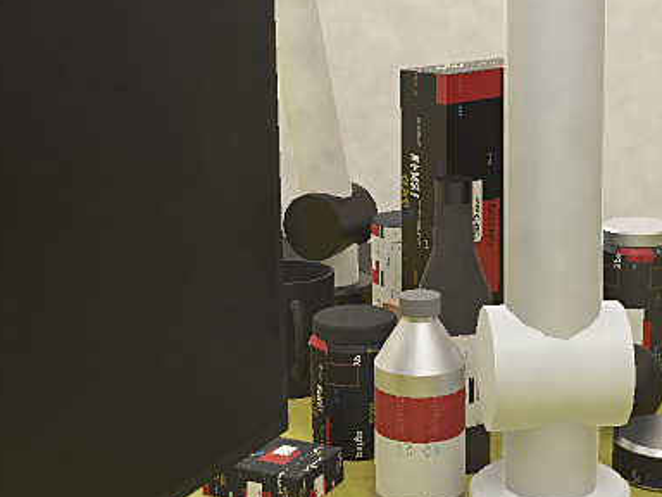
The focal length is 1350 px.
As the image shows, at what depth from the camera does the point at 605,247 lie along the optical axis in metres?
1.208

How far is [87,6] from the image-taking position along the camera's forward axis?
2.293ft

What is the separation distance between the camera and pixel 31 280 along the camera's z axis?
68.1 cm

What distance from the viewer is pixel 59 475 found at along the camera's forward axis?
71.4 centimetres

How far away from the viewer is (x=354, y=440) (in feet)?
3.526

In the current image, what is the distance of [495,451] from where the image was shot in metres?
1.097

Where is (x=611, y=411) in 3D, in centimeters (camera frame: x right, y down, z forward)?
(18.9, 11.0, 89.7)

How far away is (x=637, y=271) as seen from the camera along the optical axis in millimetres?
1191

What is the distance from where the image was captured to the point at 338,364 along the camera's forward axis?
1062 millimetres
